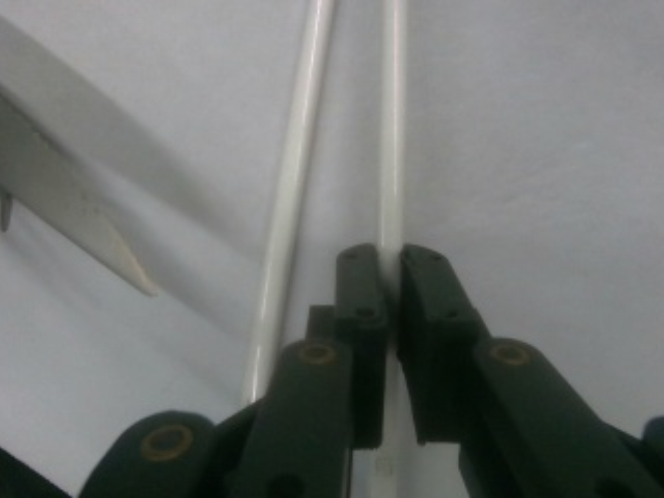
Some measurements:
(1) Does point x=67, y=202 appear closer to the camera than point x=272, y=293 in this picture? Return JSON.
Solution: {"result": true}
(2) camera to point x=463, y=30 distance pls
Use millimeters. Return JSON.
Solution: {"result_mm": 111}
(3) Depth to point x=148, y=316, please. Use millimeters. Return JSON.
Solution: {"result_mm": 130}
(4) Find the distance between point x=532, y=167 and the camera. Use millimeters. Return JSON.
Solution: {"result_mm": 113}
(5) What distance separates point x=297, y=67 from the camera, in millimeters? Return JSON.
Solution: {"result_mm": 116}
